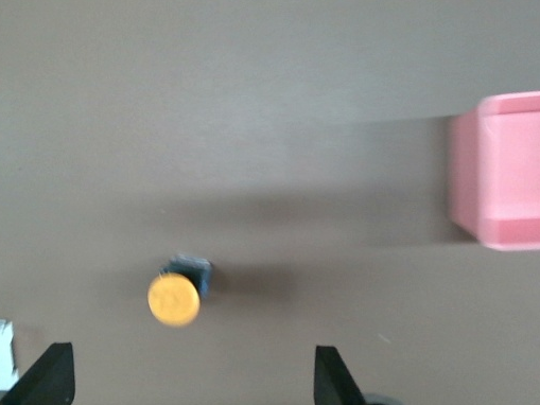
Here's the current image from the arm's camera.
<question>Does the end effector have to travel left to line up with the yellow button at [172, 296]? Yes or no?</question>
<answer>yes</answer>
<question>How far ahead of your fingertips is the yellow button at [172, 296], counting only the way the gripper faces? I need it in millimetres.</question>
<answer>Estimated 142 mm.</answer>
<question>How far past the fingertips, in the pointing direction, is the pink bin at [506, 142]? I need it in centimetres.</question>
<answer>Still 19.7 cm.</answer>
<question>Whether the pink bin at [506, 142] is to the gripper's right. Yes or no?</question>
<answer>yes</answer>
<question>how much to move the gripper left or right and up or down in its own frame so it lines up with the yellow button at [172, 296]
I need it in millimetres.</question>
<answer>Move the gripper 28 mm left and 23 mm down.</answer>
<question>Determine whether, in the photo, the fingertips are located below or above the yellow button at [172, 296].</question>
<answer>In the photo, the fingertips are below the yellow button at [172, 296].</answer>
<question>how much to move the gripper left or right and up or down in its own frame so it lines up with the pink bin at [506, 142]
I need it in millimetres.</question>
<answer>Aligning the claw with the pink bin at [506, 142] in the gripper frame takes 256 mm right and 93 mm up.</answer>
